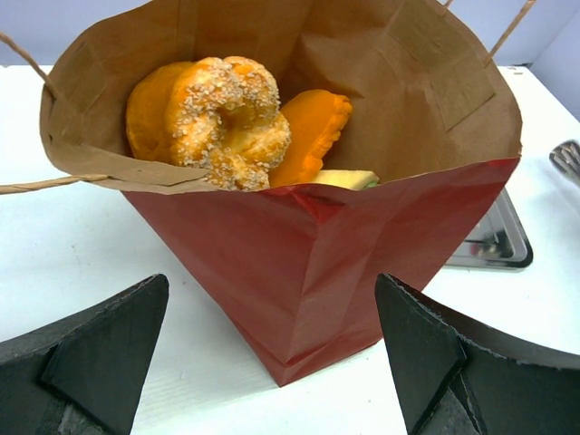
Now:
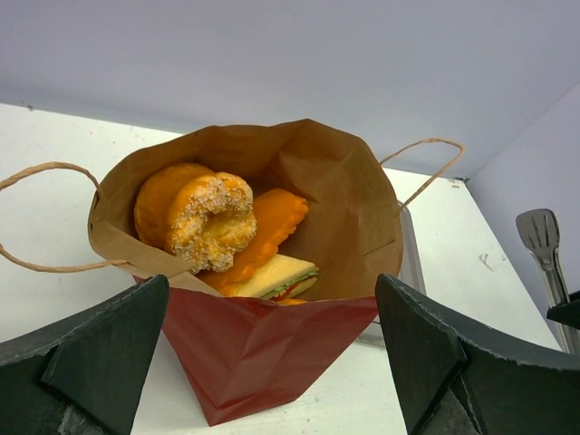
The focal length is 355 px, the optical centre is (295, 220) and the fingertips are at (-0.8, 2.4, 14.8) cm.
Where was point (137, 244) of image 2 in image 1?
[127, 160]
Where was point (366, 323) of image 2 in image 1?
[480, 214]
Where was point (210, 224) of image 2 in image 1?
[230, 137]
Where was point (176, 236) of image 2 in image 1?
[182, 147]
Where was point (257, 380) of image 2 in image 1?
[329, 321]
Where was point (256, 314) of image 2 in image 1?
[315, 215]
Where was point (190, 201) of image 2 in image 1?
[191, 93]
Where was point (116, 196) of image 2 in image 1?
[93, 109]
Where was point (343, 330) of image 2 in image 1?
[445, 230]
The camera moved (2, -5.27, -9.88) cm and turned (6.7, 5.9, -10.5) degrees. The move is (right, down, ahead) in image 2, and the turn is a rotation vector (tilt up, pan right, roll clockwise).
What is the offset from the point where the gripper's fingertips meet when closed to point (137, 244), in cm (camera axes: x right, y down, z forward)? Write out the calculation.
Match in image 1: (127, 160)
Lens distortion: small
Without the rotation = (127, 160) rotated by (-6.7, -5.9, 10.5) degrees = (94, 166)
Shift in y = 166 - 244 = -78 px
Pixels from centre = 166 - 220 = -54 px
Depth = (focal length * move down - pixels from centre * move ahead) / shift = (355 * (-5.27) - (-54) * (-9.88)) / (-78) = (-1870.85 - 533.52) / (-78) = -2404.37 / (-78) = 30.8 cm
Right of the camera: about -13.9 cm
Down from the camera: about 2.1 cm
From the fingertips = (right, down, depth) - fingertips = (-13.9, 2.1, 30.8) - (-0.8, 2.4, 14.8) = (-13.1, -0.3, 16.0) cm
Between the fingers? no
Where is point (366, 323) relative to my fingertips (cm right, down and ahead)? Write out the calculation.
Match in image 1: (480, 214)
Lens distortion: small
Without the rotation = (480, 214) rotated by (-6.7, -5.9, 10.5) degrees = (432, 284)
Shift in x = 432 - 366 = 66 px
Pixels from centre = 432 - 295 = 137 px
Depth = (focal length * move right - pixels from centre * move ahead) / shift = (355 * 2 - 137 * (-9.88)) / 66 = (710 - (-1353.56)) / 66 = 2063.56 / 66 = 31.3 cm
Right of the camera: about 6.3 cm
Down from the camera: about 9.2 cm
From the fingertips = (right, down, depth) - fingertips = (6.3, 9.2, 31.3) - (-0.8, 2.4, 14.8) = (7.1, 6.8, 16.5) cm
Between the fingers? no
